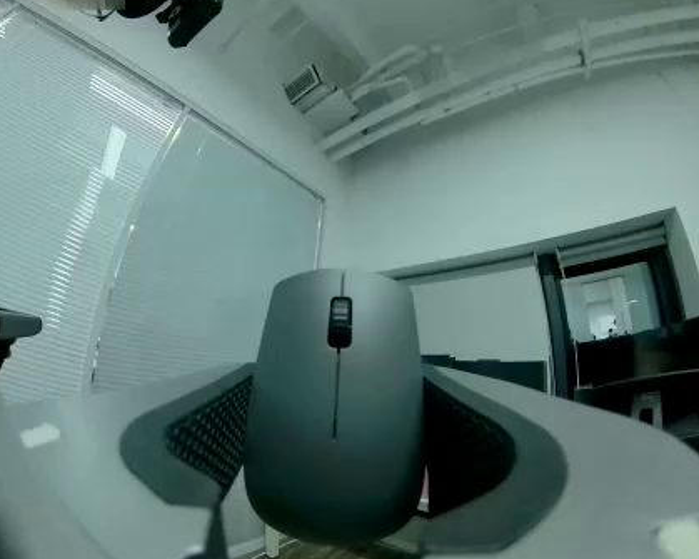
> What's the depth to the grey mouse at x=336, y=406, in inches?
3.5 inches
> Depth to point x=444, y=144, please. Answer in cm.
169.2 centimetres
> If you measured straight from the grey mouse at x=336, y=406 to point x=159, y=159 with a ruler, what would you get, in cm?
137.8 centimetres
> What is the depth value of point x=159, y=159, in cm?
93.9 centimetres
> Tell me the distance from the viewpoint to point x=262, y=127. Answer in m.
1.464 metres
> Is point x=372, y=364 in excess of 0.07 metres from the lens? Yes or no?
Yes
